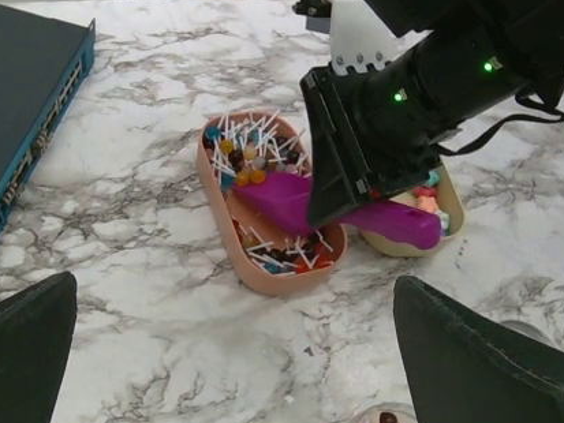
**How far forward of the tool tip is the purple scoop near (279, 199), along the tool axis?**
~24.8 centimetres

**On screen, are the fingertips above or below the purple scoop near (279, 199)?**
below

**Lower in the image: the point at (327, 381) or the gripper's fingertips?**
the point at (327, 381)

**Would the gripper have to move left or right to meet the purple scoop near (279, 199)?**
right

